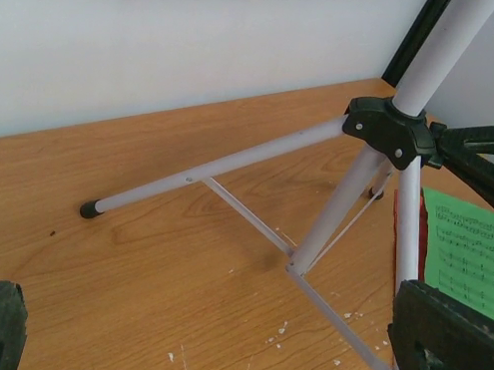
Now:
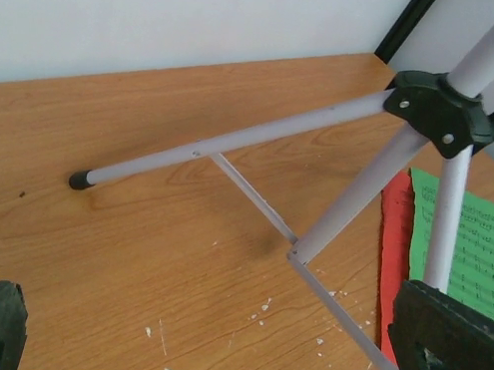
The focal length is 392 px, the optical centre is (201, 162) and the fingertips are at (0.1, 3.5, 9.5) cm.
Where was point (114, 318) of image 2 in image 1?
[139, 345]
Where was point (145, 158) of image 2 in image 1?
[147, 186]
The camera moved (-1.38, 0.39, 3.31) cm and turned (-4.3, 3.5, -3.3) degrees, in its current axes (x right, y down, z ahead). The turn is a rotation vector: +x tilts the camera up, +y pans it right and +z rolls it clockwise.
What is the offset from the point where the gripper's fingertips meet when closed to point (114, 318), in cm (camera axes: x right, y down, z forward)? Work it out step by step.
In image 1: (139, 345)
Lens distortion: small
Corrected for the turn = (139, 345) rotated by (4.3, -3.5, 3.3) degrees = (107, 308)
Parallax in y = 308 - 318 = -10 px
Pixels from centre = 308 - 162 = 146 px
Depth = (focal length * move down - pixels from centre * move ahead) / parallax = (392 * 0.39 - 146 * 3.31) / (-10) = (152.88 - 483.26) / (-10) = -330.38 / (-10) = 33.0 cm
Right of the camera = (x - centre x) * depth / focal length = (114 - 201) * 33.0 / 392 = -7.3 cm
Down from the camera = (y - centre y) * depth / focal length = (318 - 162) * 33.0 / 392 = 13.1 cm
From the fingertips = (right, down, depth) - fingertips = (-7.3, 13.1, 33.0) - (0.1, 3.5, 9.5) = (-7.4, 9.6, 23.5) cm
Between the fingers? no
